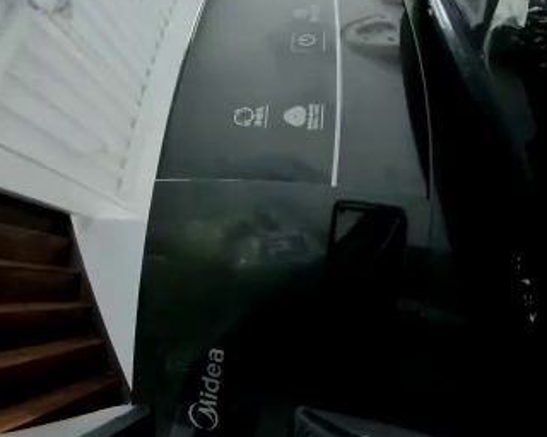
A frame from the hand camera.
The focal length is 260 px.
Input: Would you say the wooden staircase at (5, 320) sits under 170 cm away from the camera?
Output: yes
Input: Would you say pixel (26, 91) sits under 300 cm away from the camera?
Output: yes
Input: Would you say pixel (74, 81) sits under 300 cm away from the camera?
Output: yes
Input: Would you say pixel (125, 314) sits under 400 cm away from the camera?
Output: yes
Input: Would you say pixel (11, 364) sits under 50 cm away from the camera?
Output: no
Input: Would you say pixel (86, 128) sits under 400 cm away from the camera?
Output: yes
